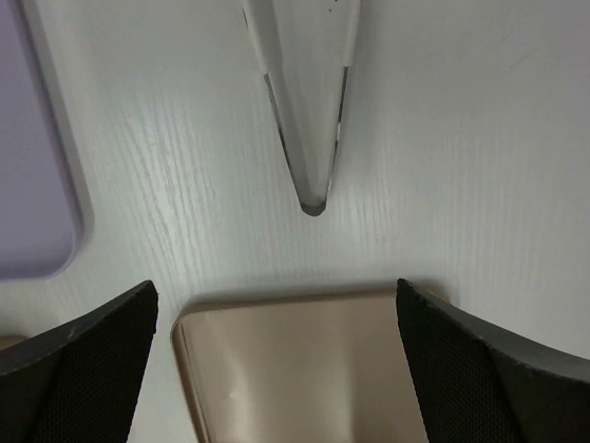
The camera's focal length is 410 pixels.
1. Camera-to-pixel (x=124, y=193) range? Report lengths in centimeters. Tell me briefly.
Somewhere near 24.1 cm.
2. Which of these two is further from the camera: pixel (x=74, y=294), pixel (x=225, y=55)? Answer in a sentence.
The farther one is pixel (x=74, y=294).
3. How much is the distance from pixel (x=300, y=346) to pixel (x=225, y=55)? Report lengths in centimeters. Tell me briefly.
18.8 cm
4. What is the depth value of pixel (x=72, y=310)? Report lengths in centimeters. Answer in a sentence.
I'd say 27.1 cm.
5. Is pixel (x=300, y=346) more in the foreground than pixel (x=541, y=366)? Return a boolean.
False
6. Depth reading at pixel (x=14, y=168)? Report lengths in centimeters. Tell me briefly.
About 23.4 cm from the camera.
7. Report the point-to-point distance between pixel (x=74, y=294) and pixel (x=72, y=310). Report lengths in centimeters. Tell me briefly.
Around 1.3 cm.
